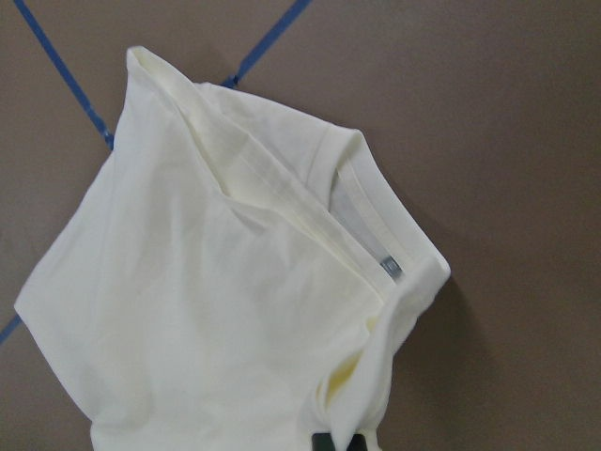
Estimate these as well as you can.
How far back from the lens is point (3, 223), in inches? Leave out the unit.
17.9
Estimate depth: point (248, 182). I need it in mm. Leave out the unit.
334
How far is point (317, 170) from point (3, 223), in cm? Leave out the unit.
35.5
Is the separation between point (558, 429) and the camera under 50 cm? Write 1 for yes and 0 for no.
1
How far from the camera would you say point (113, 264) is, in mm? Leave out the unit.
386
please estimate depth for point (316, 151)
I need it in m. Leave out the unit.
0.315
